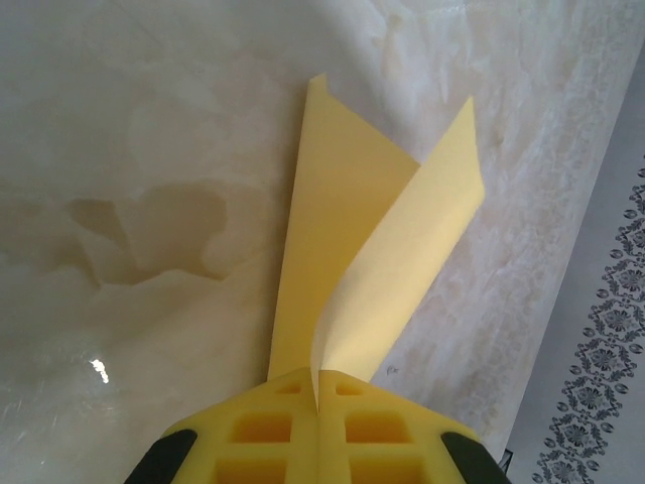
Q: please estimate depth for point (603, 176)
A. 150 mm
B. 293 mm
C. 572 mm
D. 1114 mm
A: C
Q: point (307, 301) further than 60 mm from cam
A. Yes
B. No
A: A
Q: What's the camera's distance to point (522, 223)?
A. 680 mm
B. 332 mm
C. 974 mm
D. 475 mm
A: B
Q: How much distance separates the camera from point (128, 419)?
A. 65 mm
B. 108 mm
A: B
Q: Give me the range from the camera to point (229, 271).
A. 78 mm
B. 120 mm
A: B
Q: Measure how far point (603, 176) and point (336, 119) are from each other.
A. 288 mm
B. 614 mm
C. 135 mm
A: B
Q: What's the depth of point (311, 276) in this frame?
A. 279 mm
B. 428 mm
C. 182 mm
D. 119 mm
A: D
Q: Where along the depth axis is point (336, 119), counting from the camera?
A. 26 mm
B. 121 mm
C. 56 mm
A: B
